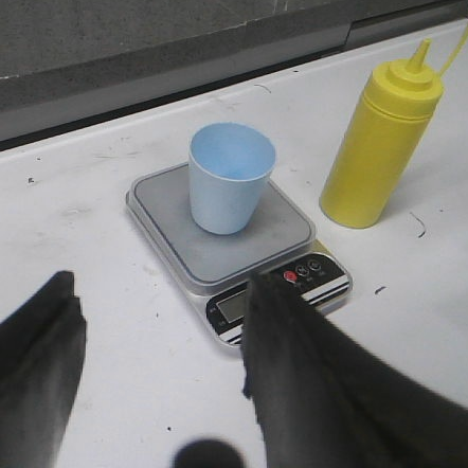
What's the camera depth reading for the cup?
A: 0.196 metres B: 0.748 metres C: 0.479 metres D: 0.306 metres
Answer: C
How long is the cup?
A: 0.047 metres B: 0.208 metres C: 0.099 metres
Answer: C
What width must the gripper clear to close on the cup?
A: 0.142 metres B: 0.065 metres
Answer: B
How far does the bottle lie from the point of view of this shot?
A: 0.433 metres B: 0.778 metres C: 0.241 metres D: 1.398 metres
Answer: A
